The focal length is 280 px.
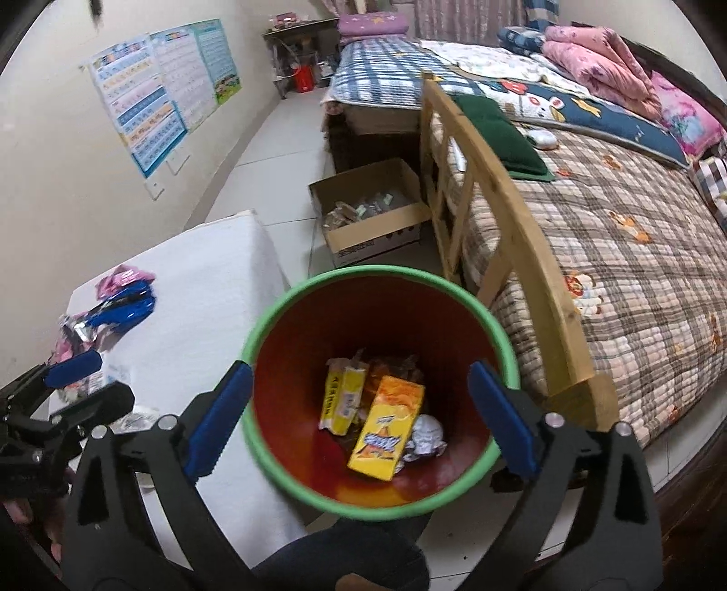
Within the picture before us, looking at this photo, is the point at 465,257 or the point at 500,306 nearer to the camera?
the point at 500,306

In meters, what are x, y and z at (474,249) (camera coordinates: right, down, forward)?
(0.169, -0.054, 0.391)

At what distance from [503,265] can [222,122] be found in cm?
167.3

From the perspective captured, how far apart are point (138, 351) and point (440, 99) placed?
67.0 cm

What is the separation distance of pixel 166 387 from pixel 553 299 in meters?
0.414

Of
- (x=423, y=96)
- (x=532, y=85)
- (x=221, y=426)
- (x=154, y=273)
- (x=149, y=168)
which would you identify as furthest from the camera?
(x=149, y=168)

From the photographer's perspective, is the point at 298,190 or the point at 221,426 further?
the point at 298,190

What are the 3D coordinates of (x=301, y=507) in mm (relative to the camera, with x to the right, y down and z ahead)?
(-62, 230, 219)

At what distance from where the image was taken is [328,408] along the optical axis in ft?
1.171

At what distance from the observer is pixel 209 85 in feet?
3.568

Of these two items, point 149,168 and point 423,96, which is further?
point 149,168

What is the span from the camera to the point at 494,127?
1.598 feet

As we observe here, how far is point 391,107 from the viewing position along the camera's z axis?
647mm

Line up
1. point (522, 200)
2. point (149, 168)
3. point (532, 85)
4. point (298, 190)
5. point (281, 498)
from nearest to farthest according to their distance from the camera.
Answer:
point (281, 498), point (522, 200), point (532, 85), point (149, 168), point (298, 190)

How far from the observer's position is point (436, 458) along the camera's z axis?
0.966 feet

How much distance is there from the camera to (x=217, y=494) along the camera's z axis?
0.193 meters

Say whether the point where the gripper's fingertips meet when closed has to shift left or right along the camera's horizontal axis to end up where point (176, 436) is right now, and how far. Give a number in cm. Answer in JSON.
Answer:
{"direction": "left", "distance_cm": 5.4}

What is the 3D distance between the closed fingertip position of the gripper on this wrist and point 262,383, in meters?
0.163

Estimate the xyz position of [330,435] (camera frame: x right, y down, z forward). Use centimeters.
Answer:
(-4.1, 20.5, 34.5)

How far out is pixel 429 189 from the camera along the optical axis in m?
0.741

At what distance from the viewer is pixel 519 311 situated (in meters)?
0.289

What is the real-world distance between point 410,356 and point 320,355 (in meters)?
0.135

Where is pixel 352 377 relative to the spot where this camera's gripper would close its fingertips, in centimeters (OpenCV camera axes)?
(-1.2, 8.9, 24.2)

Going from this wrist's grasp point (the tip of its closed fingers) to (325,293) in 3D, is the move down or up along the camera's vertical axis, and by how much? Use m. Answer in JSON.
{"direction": "up", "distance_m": 0.028}

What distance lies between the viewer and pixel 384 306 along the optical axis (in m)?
0.328

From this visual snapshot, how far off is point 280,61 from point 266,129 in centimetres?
101.2

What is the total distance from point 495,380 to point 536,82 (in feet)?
3.876
